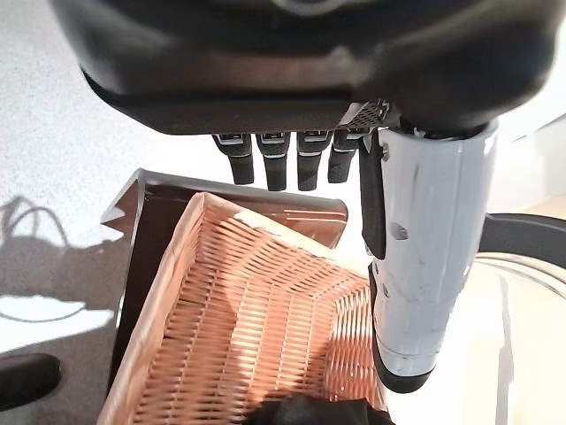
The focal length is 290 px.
What's the distance from my viewpoint to the surface at x=142, y=326? I need it in mm. No need to be exact. 158
